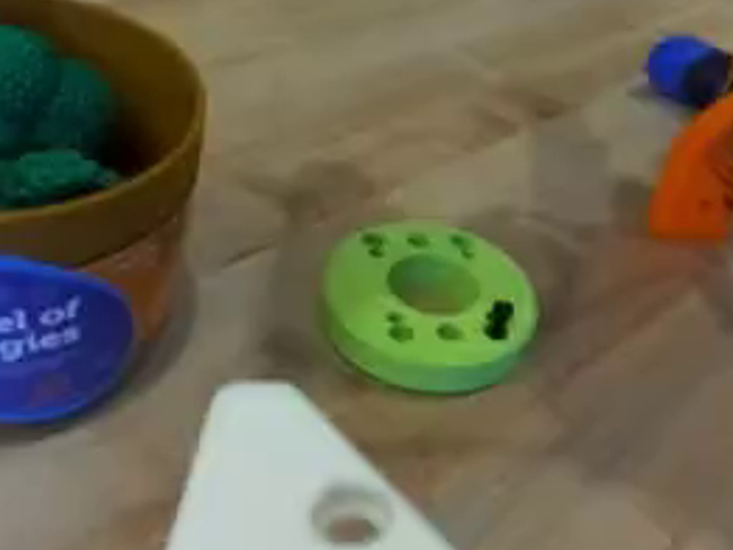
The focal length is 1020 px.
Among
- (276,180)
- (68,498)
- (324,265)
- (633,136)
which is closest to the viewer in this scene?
(68,498)

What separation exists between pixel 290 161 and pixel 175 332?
135 mm

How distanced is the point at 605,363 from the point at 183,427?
0.17m

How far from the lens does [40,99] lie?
1.179 ft

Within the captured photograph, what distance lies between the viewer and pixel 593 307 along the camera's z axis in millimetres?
453

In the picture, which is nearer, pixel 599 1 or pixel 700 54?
pixel 700 54

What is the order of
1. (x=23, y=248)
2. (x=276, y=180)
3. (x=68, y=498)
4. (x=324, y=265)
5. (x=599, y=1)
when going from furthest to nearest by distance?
(x=599, y=1) > (x=276, y=180) > (x=324, y=265) > (x=68, y=498) > (x=23, y=248)

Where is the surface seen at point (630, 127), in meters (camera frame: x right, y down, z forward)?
(0.156, -0.087, 0.591)

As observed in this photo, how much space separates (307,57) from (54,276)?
0.32 m

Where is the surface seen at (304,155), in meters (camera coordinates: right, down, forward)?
(-0.029, -0.059, 0.513)

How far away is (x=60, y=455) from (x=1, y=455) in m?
0.02

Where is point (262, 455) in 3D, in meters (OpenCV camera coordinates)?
(-0.011, 0.020, 0.117)

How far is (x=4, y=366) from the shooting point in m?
0.32

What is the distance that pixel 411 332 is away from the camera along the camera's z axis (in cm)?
39.7

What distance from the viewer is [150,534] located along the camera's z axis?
332mm

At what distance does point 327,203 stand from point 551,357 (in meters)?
0.13

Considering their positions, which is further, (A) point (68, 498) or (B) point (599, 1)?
(B) point (599, 1)

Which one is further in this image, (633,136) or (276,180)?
(633,136)

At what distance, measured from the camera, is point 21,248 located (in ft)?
0.96

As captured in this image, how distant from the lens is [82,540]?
12.89 inches

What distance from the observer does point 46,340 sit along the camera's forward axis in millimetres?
322

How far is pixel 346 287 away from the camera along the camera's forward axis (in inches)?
16.11

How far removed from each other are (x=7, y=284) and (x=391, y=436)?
5.71 inches
